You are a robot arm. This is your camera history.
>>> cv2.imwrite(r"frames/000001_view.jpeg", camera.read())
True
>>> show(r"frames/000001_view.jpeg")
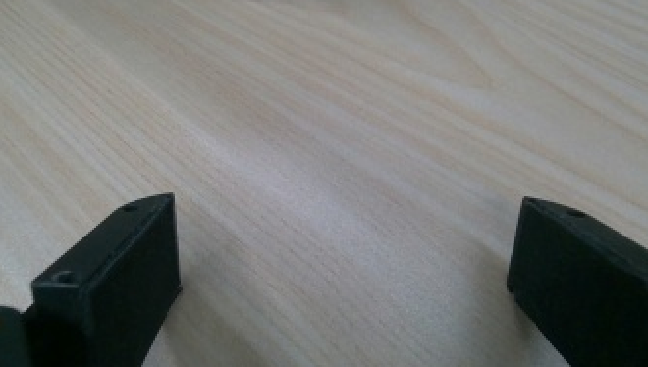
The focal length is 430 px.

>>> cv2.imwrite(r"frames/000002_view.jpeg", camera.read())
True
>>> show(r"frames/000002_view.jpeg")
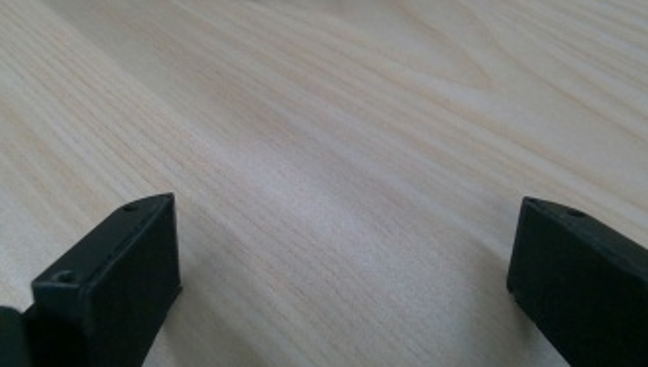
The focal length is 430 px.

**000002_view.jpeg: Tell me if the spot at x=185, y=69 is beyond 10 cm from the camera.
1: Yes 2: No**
1

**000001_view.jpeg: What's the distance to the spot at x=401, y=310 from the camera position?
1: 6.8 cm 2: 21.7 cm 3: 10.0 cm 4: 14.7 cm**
3

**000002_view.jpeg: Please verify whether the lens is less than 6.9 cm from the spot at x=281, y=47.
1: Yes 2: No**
2

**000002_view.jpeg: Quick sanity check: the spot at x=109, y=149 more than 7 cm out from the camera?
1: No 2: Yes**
2

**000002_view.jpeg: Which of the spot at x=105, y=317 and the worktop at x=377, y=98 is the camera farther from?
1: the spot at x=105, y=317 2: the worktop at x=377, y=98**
2

